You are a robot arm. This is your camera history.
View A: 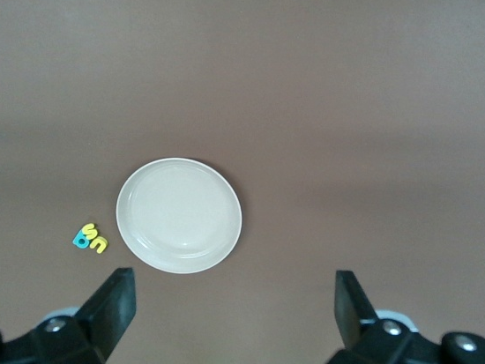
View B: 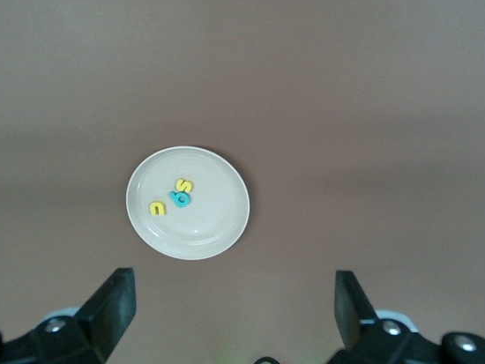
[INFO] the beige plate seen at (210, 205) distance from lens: 56.6 cm
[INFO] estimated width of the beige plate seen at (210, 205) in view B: 19.7 cm
